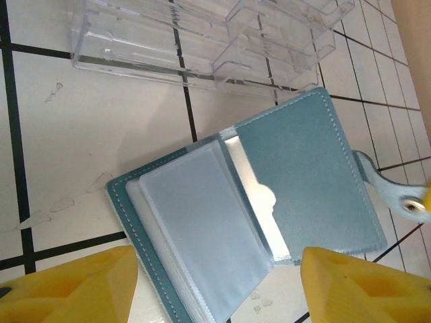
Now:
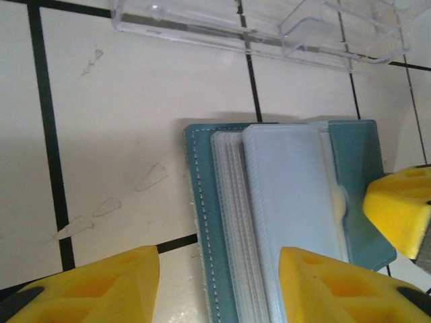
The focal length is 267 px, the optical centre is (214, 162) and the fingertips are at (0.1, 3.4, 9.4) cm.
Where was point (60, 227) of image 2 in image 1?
[22, 219]
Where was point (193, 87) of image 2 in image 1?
[137, 112]
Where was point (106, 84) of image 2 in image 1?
[64, 109]
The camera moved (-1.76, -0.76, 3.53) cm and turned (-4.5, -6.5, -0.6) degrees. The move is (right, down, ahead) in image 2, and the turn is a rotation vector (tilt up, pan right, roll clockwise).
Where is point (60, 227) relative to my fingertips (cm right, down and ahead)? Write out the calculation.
Same point in image 1: (22, 219)
Lens distortion: small
Corrected for the turn = (22, 219) rotated by (4.5, 6.5, 0.6) degrees = (66, 193)
Disparity in y = 193 − 227 = -34 px
Pixels from centre = 193 − 162 = 31 px
Depth = (focal length × move down − pixels from centre × move ahead) ÷ disparity = (267 × (-0.76) − 31 × 3.53) ÷ (-34) = (-202.92 − 109.43) ÷ (-34) = -312.35 ÷ (-34) = 9.2 cm
Right of the camera = (x − centre x) × depth ÷ focal length = (60 − 214) × 9.2 ÷ 267 = -5.3 cm
Down from the camera = (y − centre y) × depth ÷ focal length = (227 − 162) × 9.2 ÷ 267 = 2.2 cm
Offset = (right, down, depth) − fingertips = (-5.3, 2.2, 9.2) − (0.1, 3.4, 9.4) = (-5.4, -1.2, -0.2) cm
Would closing now pinch that exact spot? no
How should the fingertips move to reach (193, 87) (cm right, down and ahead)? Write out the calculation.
Same point in image 1: (137, 112)
Lens distortion: small
Corrected for the turn = (137, 112) rotated by (4.5, 6.5, 0.6) degrees = (168, 91)
Disparity in x = 168 − 193 = -25 px
Pixels from centre = 168 − 214 = -46 px
Depth = (focal length × move right − pixels from centre × move ahead) ÷ disparity = (267 × (-1.76) − (-46) × 3.53) ÷ (-25) = (-469.92 − (-162.38)) ÷ (-25) = -307.54 ÷ (-25) = 12.3 cm
Right of the camera = (x − centre x) × depth ÷ focal length = (193 − 214) × 12.3 ÷ 267 = -1.0 cm
Down from the camera = (y − centre y) × depth ÷ focal length = (87 − 162) × 12.3 ÷ 267 = -3.5 cm
Offset = (right, down, depth) − fingertips = (-1.0, -3.5, 12.3) − (0.1, 3.4, 9.4) = (-1.1, -6.9, 2.9) cm
Would closing now pinch that exact spot? no
